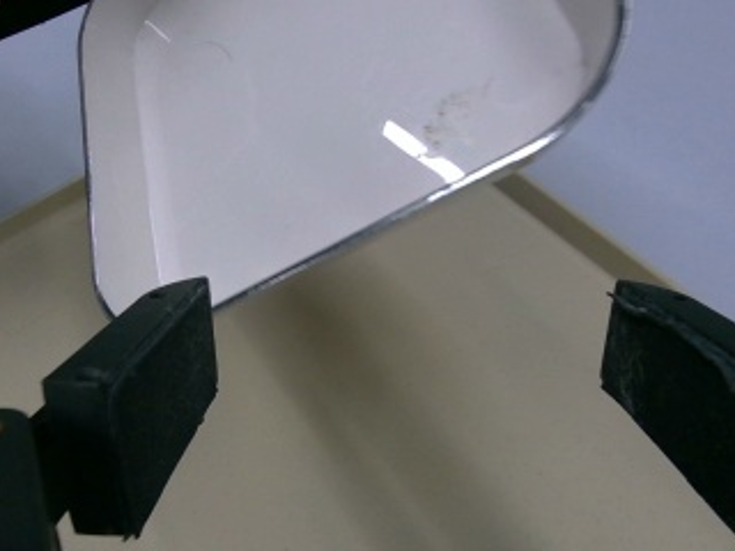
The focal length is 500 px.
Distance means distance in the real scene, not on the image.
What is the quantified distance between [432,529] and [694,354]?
130 mm

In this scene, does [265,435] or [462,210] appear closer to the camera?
[265,435]

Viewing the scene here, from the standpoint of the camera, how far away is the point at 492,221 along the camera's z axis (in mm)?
242

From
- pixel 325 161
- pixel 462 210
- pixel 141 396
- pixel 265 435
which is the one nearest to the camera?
pixel 141 396

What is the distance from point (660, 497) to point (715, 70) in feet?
0.817

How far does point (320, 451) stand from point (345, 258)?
90mm

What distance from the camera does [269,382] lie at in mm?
210

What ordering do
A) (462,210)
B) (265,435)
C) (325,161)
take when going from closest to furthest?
(325,161) < (265,435) < (462,210)

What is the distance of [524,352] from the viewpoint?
8.06 inches

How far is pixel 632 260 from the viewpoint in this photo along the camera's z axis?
21.1 cm

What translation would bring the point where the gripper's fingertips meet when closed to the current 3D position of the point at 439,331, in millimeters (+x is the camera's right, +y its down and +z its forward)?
(22, 18, 101)

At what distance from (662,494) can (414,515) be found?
8.6cm

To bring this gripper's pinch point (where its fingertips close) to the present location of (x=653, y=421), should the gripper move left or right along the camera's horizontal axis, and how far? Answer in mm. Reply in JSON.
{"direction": "right", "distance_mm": 39}

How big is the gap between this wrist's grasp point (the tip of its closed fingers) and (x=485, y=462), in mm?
101

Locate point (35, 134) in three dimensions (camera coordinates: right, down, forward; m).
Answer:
(-0.216, -0.092, 0.321)

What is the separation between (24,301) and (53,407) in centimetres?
22.3

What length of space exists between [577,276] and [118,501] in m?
0.201

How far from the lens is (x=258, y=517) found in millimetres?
182

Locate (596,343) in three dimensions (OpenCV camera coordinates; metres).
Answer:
(0.093, 0.028, 0.203)

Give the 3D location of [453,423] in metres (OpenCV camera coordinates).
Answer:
(0.033, 0.057, 0.192)

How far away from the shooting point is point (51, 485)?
6.8cm

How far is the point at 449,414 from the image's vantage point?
0.195 meters

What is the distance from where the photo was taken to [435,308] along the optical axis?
22.0cm

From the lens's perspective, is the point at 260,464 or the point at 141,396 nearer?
the point at 141,396

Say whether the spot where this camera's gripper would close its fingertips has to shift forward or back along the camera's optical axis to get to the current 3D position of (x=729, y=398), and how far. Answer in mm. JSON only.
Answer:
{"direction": "back", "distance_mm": 47}

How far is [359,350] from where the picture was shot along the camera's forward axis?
21.3 centimetres

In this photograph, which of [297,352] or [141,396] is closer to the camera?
[141,396]
